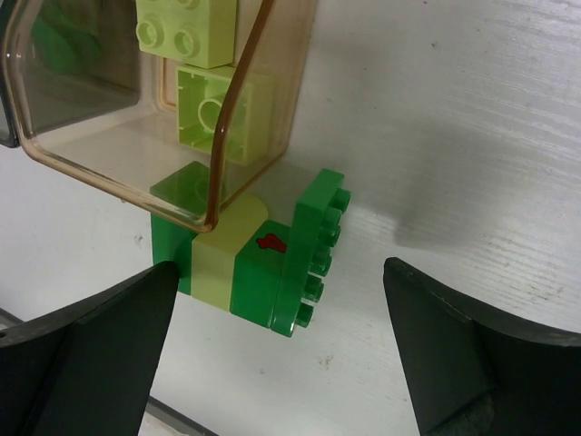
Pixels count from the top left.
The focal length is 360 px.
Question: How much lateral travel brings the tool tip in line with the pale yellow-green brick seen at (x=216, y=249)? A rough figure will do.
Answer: left: 2 centimeters

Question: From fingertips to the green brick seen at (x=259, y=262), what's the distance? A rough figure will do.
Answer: 2 centimeters

